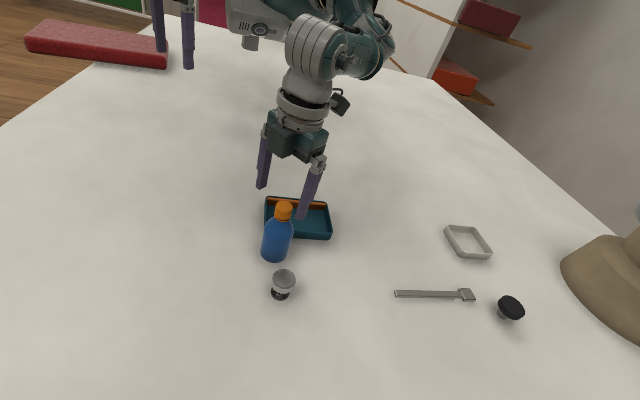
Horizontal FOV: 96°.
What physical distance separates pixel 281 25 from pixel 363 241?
21.17 inches

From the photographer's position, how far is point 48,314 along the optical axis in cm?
37.6

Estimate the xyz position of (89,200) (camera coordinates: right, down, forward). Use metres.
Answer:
(-0.424, 0.001, 0.526)

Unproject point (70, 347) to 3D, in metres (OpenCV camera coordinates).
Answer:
(-0.310, 0.183, 0.355)

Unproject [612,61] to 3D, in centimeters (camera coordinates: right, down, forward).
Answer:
(201.4, -95.4, 197.1)

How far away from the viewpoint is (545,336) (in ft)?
1.823

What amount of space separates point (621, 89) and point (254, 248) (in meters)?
2.664

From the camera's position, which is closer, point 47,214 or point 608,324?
point 47,214

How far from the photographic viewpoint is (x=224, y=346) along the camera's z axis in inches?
15.74

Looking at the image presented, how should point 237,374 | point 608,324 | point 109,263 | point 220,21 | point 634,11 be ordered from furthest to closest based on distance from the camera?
point 220,21 → point 634,11 → point 608,324 → point 109,263 → point 237,374

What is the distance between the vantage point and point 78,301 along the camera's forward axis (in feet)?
1.299

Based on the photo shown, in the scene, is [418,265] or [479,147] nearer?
[418,265]

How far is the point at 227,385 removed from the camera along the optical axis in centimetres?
36.7

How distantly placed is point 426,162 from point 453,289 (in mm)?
529

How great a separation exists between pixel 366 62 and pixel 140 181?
19.71 inches

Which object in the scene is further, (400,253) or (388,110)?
(388,110)

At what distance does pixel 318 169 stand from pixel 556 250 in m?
0.792

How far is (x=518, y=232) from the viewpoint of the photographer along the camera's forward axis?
81.1cm

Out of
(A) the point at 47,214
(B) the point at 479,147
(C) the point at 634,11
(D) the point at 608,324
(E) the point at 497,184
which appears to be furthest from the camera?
(C) the point at 634,11

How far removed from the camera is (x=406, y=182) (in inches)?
33.97

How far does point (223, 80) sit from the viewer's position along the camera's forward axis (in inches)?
42.94

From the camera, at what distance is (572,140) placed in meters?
2.163

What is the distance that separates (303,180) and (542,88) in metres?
2.719
